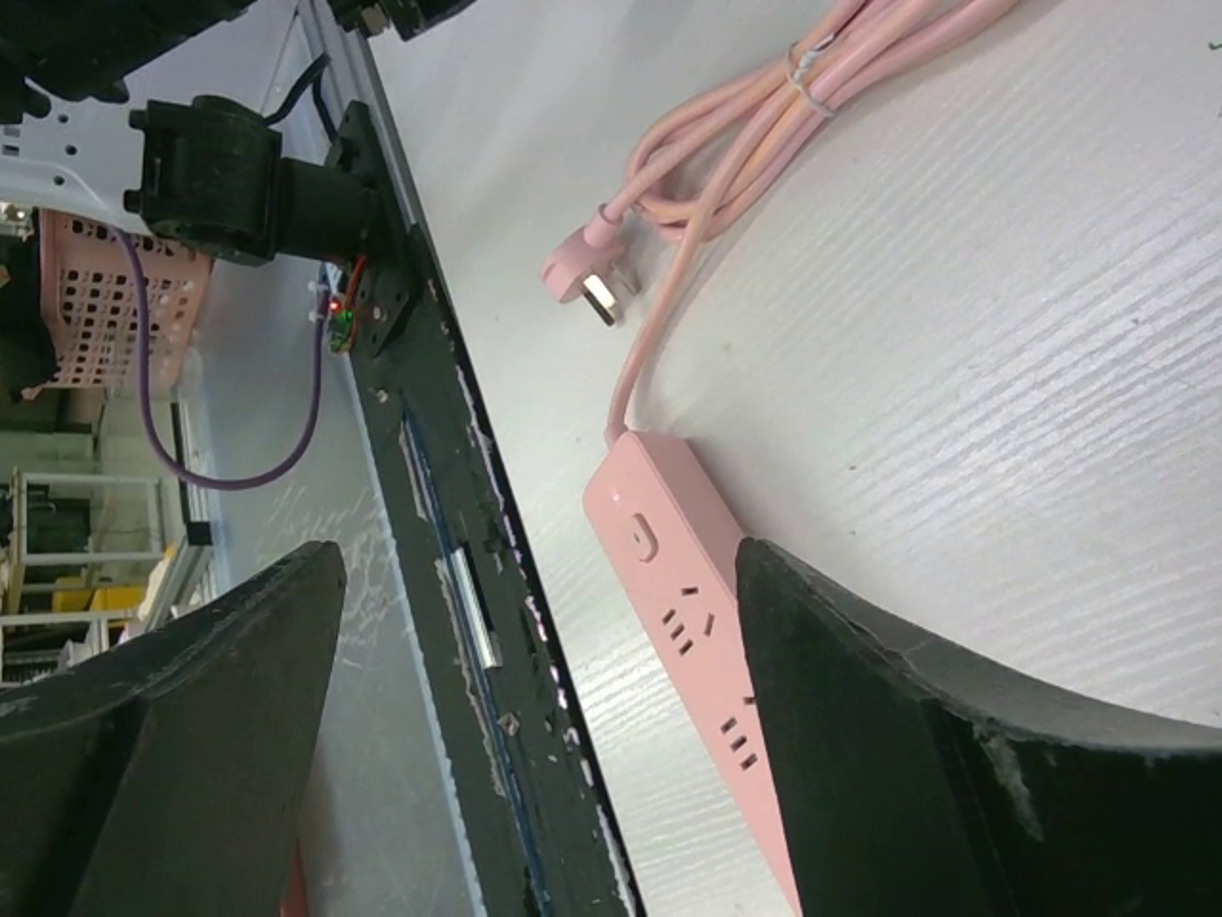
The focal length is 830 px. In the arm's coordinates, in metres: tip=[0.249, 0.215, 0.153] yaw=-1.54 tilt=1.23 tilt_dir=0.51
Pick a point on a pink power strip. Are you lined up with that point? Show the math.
Pink power strip: at (669, 530)
Spot straight below the gripper: (945, 550)
Offset right in the picture ≈ -0.085 m
Offset up in the picture ≈ 0.007 m
Picture right, in the arm's axes = (cos(yaw), sin(yaw)) = (cos(-1.54), sin(-1.54)) = (0.031, -1.000)
Picture up, in the arm's axes = (-sin(yaw), cos(yaw)) = (1.000, 0.031)
Move = offset right * picture right + offset up * picture up = -0.085 * (0.031, -1.000) + 0.007 * (1.000, 0.031) = (0.004, 0.085) m
Goal = tip + move = (0.249, 0.215) + (0.004, 0.085) = (0.253, 0.300) m
Distance to move = sqrt(0.004^2 + 0.085^2) = 0.085 m
Lined up (within 0.02 m)? 0.085 >= 0.02, so no
